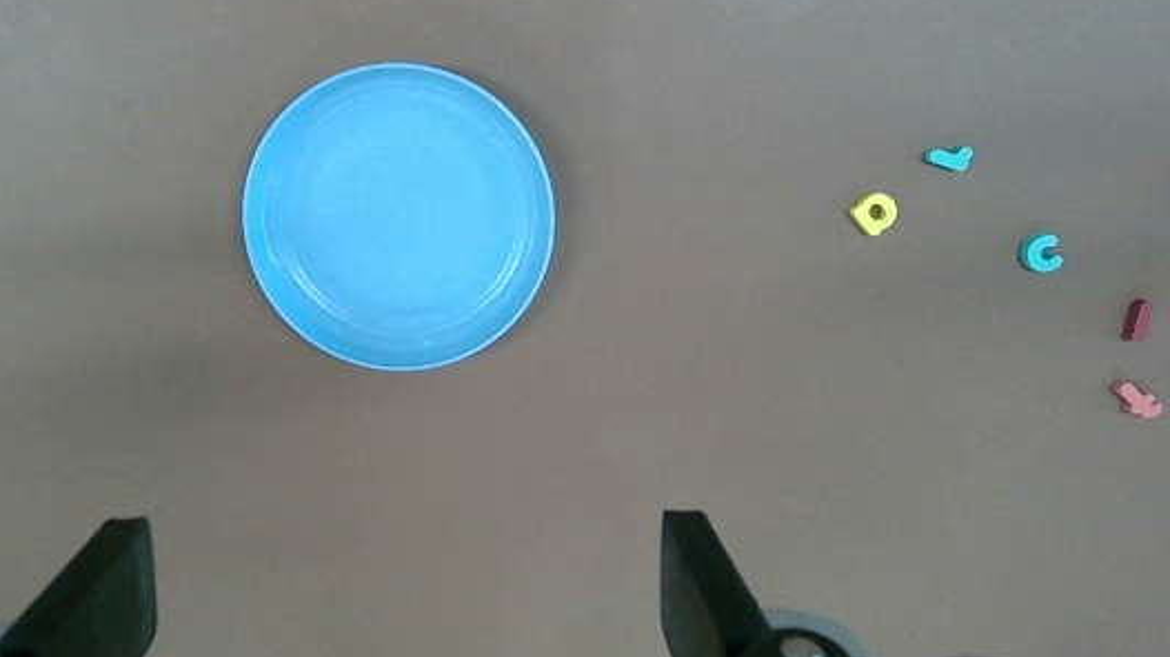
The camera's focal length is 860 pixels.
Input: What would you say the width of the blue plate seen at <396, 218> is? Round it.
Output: About 20 cm.
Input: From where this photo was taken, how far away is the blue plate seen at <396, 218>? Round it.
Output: Roughly 56 cm from the viewpoint.
